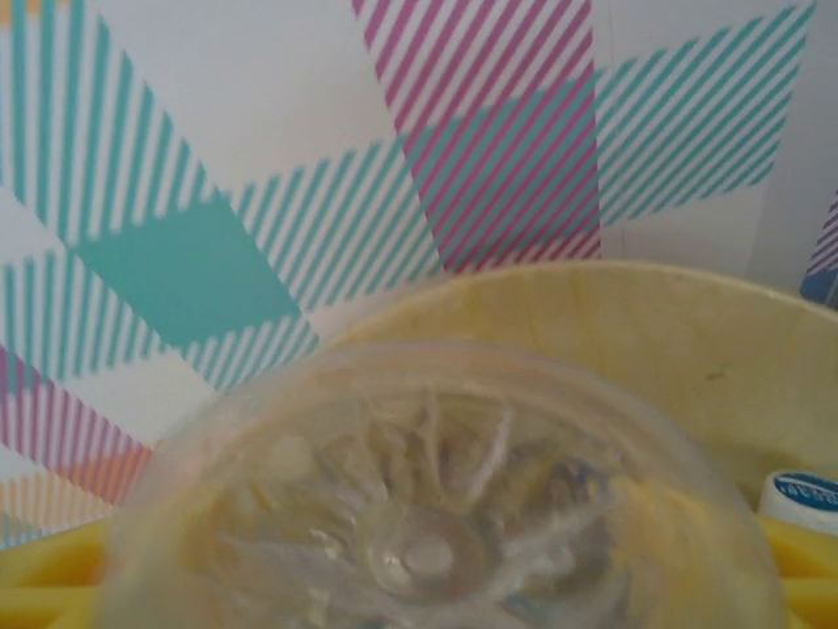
Question: Should a rope on the white-and-blue cap @ (801, 495) be pulled rightwards to centre it in the frame? Format: JSON
Answer: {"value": "no"}

Question: Would the white-and-blue cap @ (801, 495) survive a crop that discards everything to the left of the gripper? Format: JSON
Answer: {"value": "yes"}

